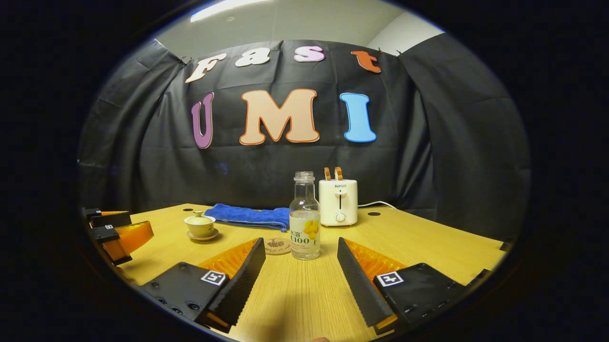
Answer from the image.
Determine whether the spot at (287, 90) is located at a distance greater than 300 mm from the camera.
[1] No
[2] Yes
[2] Yes
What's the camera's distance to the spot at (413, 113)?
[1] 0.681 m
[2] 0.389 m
[1] 0.681 m
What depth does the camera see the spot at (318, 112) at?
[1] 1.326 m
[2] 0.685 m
[2] 0.685 m
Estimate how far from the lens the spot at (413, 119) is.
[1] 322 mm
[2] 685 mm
[2] 685 mm
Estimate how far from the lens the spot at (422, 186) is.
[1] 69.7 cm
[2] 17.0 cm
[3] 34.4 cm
[1] 69.7 cm
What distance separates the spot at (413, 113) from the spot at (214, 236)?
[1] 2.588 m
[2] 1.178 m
[2] 1.178 m
